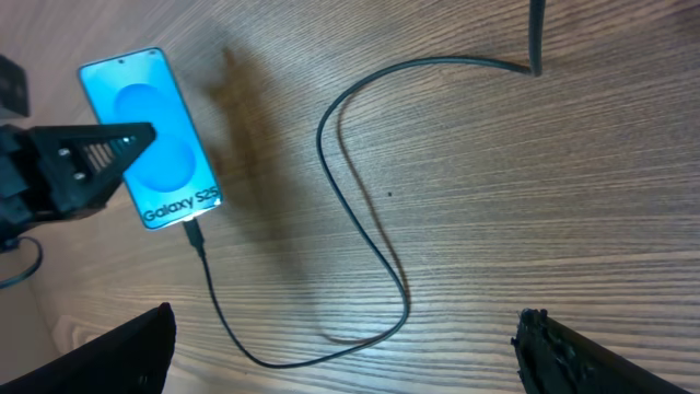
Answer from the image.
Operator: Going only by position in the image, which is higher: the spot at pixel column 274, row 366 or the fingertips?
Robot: the fingertips
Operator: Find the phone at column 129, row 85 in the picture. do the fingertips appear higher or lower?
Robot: lower
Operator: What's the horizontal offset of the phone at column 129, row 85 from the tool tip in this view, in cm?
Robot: left by 18.0 cm
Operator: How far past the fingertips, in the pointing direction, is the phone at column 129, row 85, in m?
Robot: 0.228 m
